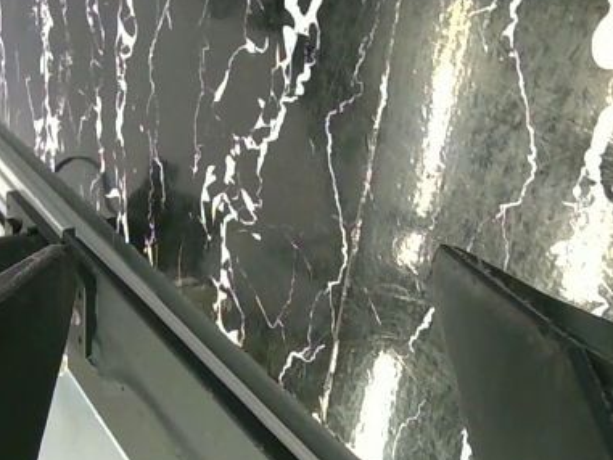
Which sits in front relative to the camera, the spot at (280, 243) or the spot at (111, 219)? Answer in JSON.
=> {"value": "spot at (280, 243)"}
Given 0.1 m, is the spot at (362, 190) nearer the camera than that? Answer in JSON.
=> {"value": false}
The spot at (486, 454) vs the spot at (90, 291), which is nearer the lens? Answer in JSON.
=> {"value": "spot at (486, 454)"}
